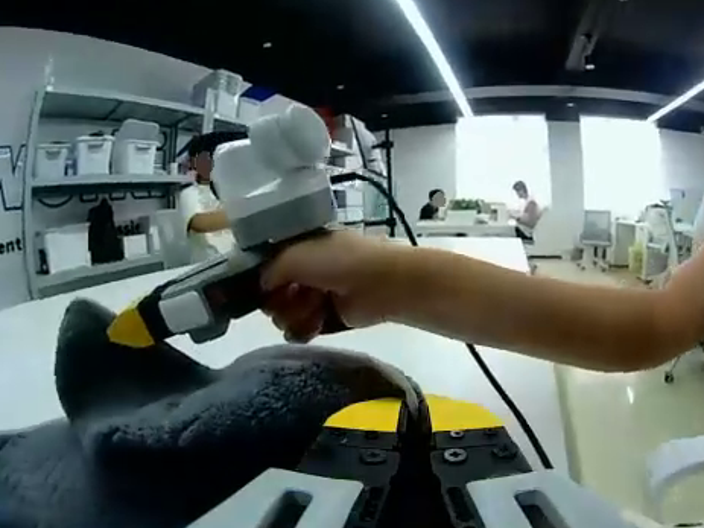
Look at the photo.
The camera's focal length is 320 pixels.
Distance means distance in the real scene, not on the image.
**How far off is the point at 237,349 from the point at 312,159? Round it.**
32 centimeters.

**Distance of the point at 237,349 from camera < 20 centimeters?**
No.

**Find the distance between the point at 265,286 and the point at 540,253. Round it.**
542 centimeters.

